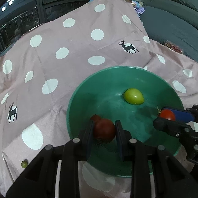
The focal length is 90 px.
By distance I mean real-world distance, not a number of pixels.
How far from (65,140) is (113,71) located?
7.03 inches

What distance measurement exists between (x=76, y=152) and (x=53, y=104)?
21.3 centimetres

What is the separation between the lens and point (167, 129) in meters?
0.087

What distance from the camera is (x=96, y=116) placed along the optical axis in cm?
19.2

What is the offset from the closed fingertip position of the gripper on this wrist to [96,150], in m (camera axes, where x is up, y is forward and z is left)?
(-0.055, 0.017, 0.016)

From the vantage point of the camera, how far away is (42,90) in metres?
0.286

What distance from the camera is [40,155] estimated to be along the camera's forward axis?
0.180ft

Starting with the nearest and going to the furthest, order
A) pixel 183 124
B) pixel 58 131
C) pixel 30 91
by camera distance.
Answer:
1. pixel 183 124
2. pixel 58 131
3. pixel 30 91

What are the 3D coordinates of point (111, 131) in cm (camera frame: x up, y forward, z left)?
(-3.7, 10.1, -1.3)

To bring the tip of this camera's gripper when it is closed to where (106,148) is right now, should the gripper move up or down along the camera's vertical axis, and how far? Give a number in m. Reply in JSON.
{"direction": "down", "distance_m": 0.060}

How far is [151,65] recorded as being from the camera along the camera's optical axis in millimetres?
308

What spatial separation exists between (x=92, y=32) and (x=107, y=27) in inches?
3.26

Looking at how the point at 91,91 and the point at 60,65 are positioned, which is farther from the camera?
the point at 60,65

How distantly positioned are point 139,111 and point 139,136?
6.0 centimetres

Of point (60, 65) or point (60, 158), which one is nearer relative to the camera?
point (60, 158)

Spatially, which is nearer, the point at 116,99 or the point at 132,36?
the point at 116,99

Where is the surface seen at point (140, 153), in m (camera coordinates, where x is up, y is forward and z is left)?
(-0.043, 0.058, -0.032)

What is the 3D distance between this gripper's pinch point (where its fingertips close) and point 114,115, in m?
0.083

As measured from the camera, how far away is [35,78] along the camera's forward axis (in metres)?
0.330

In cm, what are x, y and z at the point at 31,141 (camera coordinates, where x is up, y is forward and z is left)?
(-10.7, 17.3, 17.6)

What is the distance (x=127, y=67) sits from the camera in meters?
0.193

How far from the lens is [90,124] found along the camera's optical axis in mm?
107

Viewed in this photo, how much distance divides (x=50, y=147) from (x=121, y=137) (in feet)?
0.220

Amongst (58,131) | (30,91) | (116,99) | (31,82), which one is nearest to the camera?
(58,131)

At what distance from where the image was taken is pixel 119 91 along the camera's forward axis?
0.231 metres

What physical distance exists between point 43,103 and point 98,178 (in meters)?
0.250

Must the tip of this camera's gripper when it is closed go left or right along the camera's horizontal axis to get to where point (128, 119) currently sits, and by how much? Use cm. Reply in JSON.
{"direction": "right", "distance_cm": 5.7}
